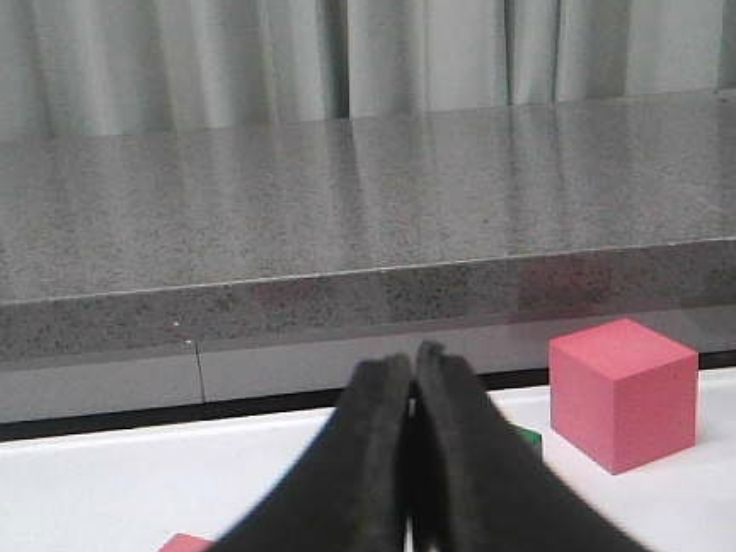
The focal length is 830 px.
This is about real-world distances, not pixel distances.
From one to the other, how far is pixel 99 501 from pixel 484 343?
0.835 ft

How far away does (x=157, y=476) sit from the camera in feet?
1.72

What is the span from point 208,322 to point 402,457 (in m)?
0.46

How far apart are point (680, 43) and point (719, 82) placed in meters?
0.07

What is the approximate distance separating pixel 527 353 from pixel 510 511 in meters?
0.50

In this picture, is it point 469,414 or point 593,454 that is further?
point 593,454

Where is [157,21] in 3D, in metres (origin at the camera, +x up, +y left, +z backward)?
(0.301, 0.248, -0.986)

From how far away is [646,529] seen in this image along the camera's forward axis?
1.420 feet

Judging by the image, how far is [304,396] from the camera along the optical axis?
0.58 m

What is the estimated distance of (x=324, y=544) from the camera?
0.227ft

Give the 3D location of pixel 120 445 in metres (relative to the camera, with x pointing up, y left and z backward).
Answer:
(-0.108, 0.159, -0.559)

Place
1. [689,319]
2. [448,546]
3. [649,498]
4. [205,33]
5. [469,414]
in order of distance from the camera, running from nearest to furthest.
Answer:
[448,546]
[469,414]
[649,498]
[689,319]
[205,33]

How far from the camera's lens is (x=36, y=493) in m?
0.52

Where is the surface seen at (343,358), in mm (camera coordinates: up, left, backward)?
(-55, 16, -566)

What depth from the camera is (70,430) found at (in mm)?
569

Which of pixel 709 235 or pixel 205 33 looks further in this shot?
pixel 205 33

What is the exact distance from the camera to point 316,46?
969 millimetres

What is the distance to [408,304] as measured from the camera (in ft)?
1.80

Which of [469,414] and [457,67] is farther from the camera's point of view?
[457,67]

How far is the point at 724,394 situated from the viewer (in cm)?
55.0

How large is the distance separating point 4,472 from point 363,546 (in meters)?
0.53

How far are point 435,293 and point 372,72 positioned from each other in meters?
0.50

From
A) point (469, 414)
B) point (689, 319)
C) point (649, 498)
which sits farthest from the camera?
point (689, 319)
